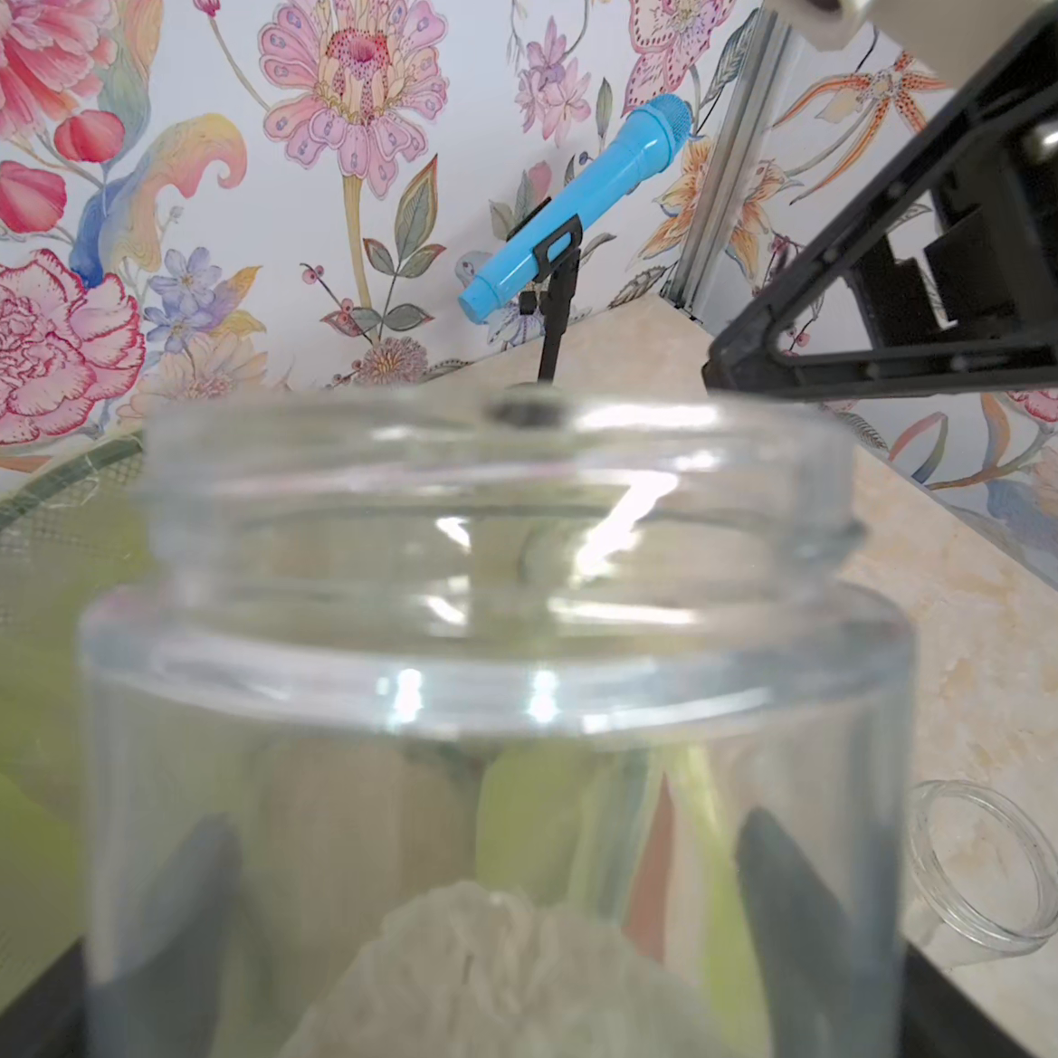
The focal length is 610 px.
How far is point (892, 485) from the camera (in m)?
0.655
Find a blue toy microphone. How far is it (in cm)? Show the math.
Location: (652, 138)
Opposite edges: (470, 319), (686, 103)
Span in pixels = sqrt((686 - 470)**2 + (319 - 103)**2) = 305 px
True span ~ 23.9 cm
Distance = focal length * true span / span in pixels = 610 * 23.9 / 305 = 47.8 cm
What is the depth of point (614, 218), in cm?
70.8
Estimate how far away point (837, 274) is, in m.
0.128
